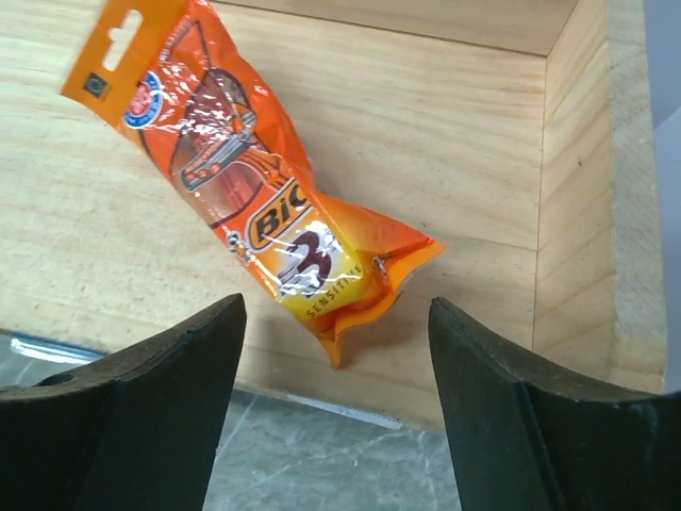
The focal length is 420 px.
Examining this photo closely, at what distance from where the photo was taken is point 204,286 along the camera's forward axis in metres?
0.17

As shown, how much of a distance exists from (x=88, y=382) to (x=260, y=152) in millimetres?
91

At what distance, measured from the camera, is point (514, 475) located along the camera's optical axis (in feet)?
0.23

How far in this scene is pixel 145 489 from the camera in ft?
0.26

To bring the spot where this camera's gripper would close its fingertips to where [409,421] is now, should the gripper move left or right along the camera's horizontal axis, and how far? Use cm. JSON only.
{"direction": "right", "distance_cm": 2.8}

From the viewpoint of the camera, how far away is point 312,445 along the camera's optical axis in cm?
53.6

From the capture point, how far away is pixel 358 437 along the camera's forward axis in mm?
541

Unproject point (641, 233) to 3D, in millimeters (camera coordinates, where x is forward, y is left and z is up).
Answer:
(123, -87, 6)

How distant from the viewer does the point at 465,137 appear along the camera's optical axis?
0.20 metres

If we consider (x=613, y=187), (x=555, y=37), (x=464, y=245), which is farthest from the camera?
(x=555, y=37)

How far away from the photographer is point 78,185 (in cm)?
18.3

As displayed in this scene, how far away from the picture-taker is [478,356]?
0.09 meters

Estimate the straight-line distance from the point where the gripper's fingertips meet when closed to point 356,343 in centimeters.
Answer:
2.2

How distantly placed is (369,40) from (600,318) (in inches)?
6.76

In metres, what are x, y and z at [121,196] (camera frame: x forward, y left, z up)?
(0.182, 0.099, 0.025)

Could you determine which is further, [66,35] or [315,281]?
[66,35]

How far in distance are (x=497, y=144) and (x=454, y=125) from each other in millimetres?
22

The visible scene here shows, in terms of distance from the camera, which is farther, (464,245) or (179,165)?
(464,245)

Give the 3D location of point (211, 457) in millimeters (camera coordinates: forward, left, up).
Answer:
(115, 38, -56)

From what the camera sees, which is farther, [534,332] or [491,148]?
[491,148]

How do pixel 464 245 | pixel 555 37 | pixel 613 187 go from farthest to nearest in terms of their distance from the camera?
pixel 555 37 → pixel 464 245 → pixel 613 187

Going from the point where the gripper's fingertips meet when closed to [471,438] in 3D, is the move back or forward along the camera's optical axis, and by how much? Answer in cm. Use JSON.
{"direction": "back", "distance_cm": 5.6}

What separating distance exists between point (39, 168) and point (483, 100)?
209mm

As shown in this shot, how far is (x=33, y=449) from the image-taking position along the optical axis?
0.176 feet

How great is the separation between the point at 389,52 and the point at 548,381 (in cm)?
18.7

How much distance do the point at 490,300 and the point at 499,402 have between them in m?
0.10

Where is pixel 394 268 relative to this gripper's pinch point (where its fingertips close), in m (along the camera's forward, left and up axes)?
(-0.010, -0.020, 0.013)
